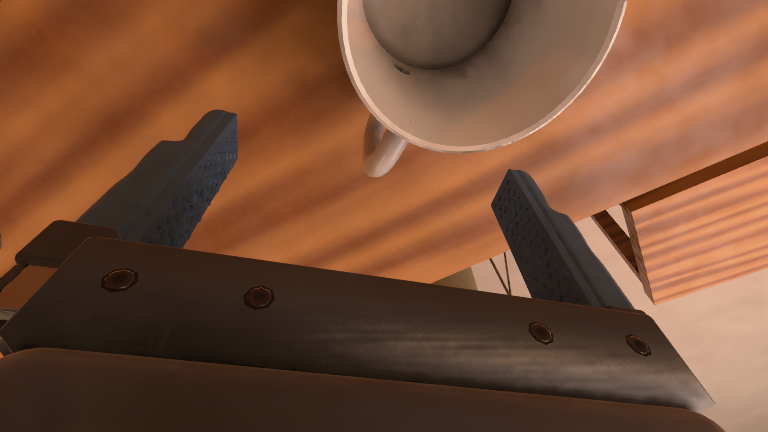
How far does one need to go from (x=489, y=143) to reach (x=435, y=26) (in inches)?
3.84

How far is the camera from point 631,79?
22.5cm

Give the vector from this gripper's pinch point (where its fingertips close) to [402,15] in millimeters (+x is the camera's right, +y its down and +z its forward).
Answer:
(13, -86, 44)

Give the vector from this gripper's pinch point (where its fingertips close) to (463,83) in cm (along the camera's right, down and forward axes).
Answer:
(4.5, -4.7, 3.8)

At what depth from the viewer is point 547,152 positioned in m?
0.26

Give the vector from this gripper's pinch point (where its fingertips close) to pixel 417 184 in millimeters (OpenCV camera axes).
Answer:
(28, -1, 118)

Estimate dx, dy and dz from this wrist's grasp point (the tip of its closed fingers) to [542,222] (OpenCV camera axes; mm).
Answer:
(58, 24, -27)

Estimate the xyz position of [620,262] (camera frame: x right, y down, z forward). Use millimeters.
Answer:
(1251, 246, 1910)

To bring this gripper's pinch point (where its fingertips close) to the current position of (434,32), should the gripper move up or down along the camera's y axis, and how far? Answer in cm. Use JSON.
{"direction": "up", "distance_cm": 8.0}

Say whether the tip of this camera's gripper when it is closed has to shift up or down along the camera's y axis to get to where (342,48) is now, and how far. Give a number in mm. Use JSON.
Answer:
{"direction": "up", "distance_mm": 32}

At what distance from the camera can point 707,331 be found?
7.616 feet

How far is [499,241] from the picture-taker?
307mm

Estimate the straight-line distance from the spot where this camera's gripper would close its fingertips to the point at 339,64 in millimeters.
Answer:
97

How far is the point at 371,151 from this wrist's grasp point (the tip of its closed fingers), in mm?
28

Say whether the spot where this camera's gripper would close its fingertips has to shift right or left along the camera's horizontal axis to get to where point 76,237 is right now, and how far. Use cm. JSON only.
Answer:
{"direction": "left", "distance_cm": 5.7}

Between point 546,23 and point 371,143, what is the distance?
93mm

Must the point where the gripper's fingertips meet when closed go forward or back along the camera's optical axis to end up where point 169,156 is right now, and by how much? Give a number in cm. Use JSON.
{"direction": "back", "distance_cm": 4.8}

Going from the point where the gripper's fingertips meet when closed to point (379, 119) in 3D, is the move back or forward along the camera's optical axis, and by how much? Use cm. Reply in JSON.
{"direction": "back", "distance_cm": 1.9}

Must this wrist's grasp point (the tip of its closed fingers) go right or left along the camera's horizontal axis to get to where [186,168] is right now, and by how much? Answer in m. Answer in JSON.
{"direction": "left", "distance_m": 0.053}
